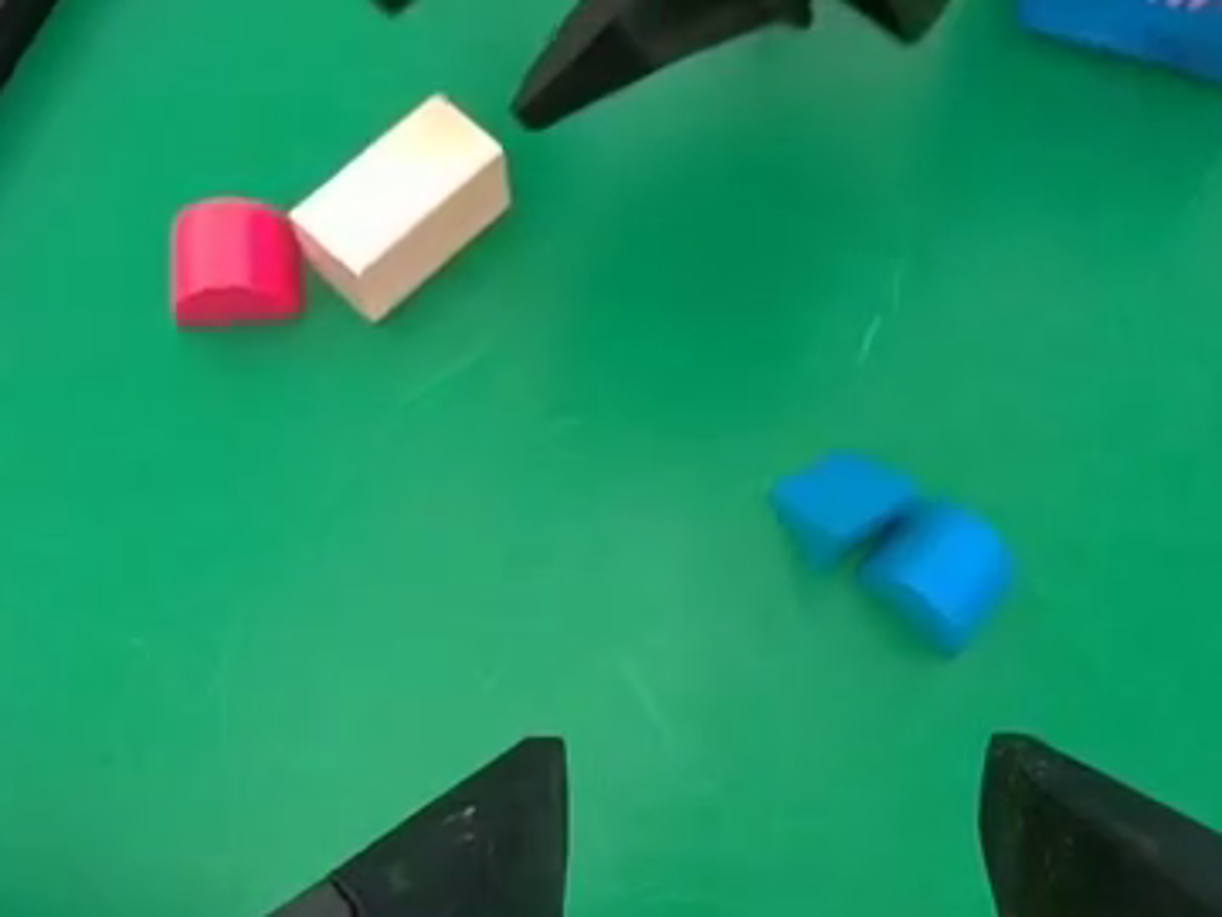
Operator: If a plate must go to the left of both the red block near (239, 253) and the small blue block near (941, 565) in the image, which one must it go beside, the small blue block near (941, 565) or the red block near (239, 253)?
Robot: the red block
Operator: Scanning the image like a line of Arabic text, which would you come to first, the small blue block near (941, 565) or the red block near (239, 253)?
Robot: the small blue block
